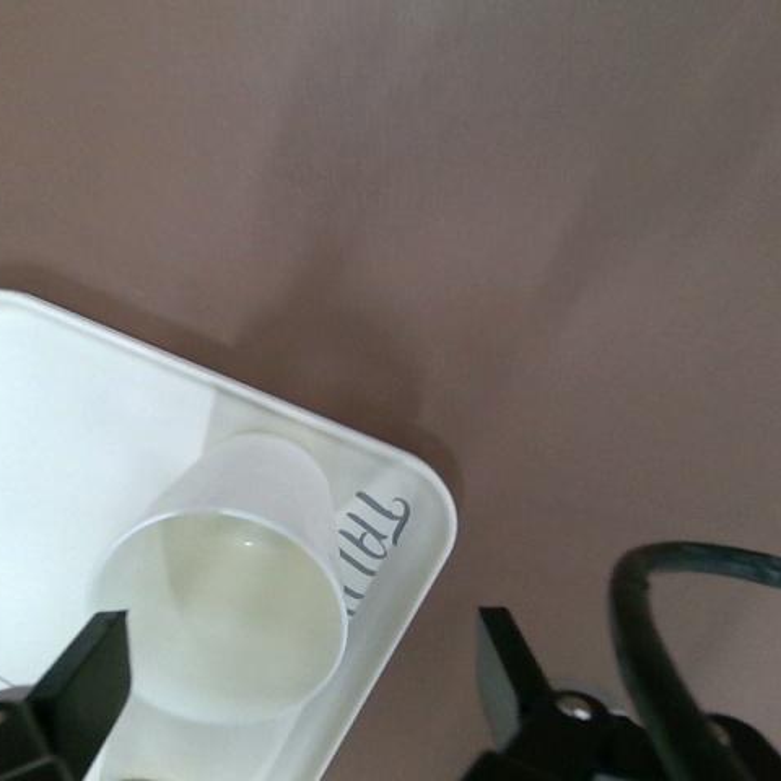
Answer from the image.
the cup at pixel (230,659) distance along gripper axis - 3.4 centimetres
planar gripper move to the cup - Left 2.5 centimetres, then down 3.0 centimetres
